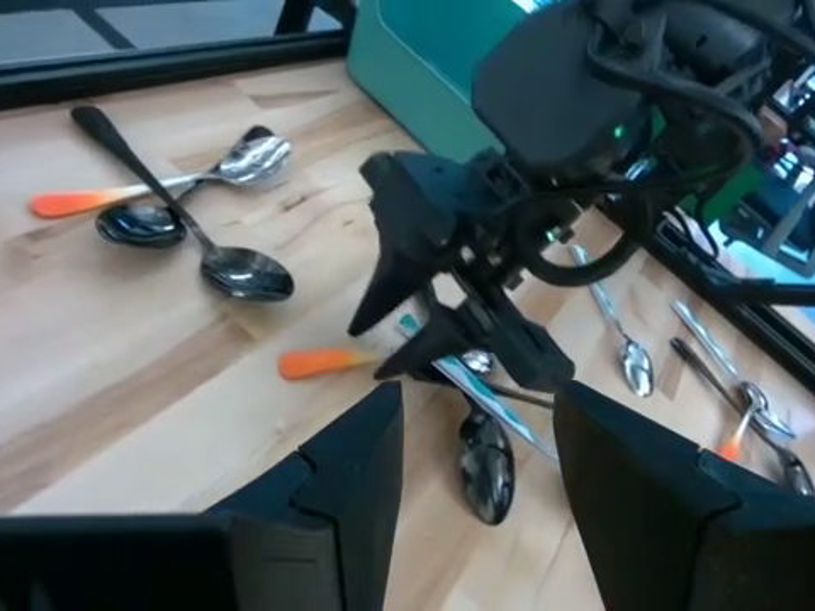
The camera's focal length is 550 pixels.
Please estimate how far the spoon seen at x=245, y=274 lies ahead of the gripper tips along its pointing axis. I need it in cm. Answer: 22.2 cm
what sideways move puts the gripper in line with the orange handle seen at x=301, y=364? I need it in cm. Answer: left by 8.9 cm
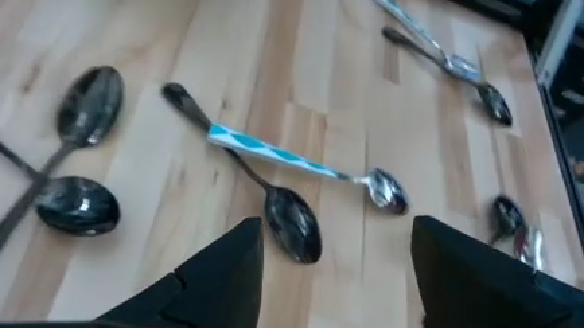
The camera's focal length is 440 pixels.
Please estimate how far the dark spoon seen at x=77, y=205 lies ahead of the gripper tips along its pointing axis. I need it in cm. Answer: 16.3 cm
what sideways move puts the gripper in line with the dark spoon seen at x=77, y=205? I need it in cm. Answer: left by 15.7 cm
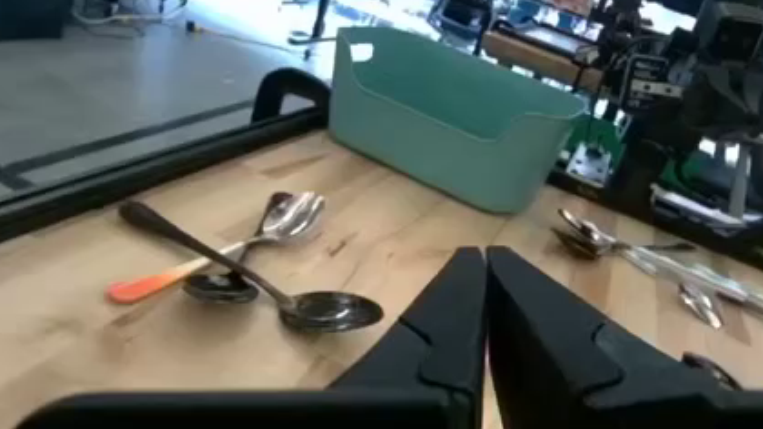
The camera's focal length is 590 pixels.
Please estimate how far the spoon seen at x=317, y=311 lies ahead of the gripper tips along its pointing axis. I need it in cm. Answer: 20.5 cm
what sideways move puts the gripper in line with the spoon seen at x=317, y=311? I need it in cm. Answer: left by 7.8 cm
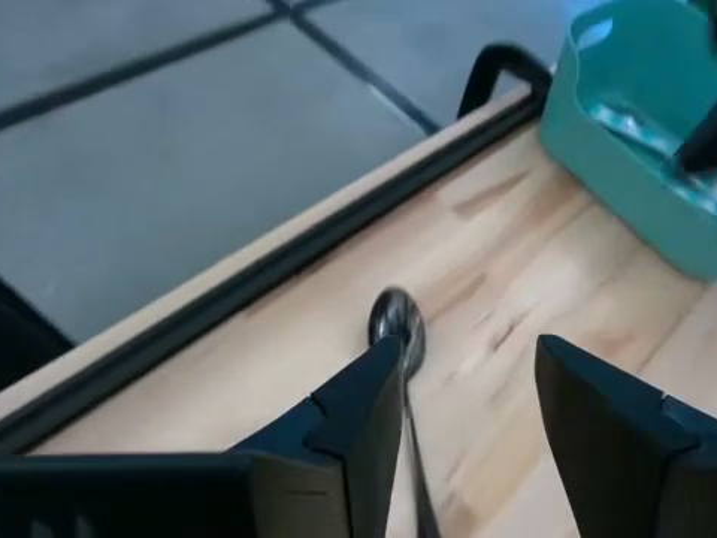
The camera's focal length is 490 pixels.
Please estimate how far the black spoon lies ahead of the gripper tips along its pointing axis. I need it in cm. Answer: 22.3 cm
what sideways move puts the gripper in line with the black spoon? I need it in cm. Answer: left by 3.2 cm
